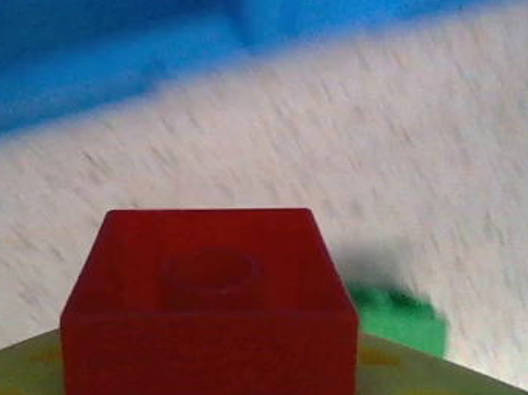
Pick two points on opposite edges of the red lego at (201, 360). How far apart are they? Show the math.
Actual size ≈ 3.1 cm
Opposite edges: (64, 360), (355, 360)
Apparent size = 355 − 64 = 291 px
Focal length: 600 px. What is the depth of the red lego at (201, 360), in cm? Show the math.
Distance = focal length × actual size / apparent size = 600 × 3.1 / 291 = 6.4 cm
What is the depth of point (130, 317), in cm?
6.3
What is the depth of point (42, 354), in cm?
7.9
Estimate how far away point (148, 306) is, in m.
0.066
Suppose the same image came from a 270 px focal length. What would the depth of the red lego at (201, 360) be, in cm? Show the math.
Distance = focal length × actual size / apparent size = 270 × 3.1 / 291 = 2.9 cm
